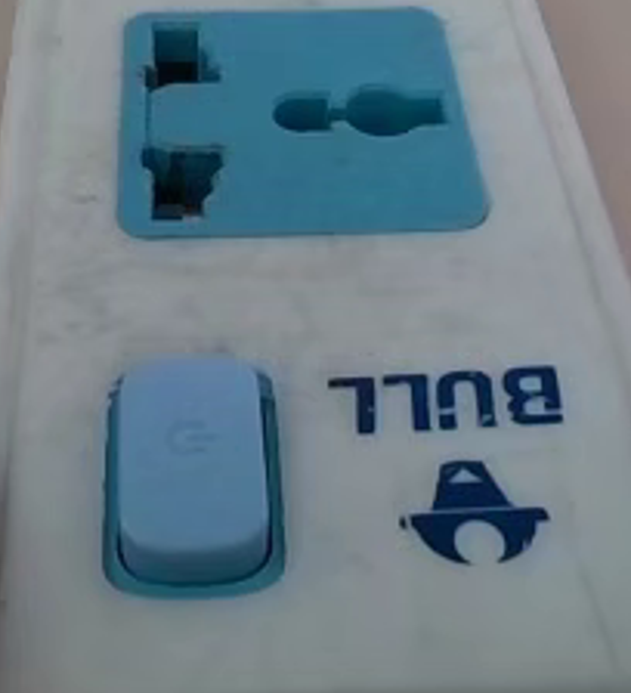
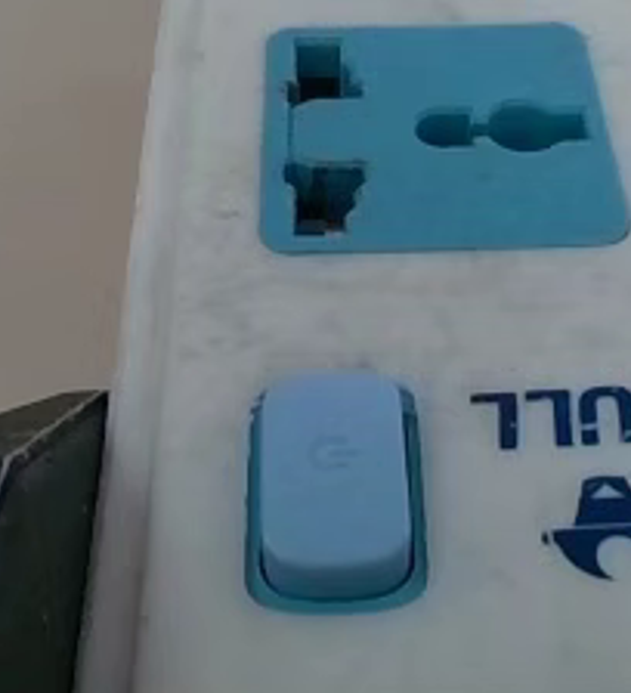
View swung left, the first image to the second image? Yes
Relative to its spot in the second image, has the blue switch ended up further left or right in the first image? Left
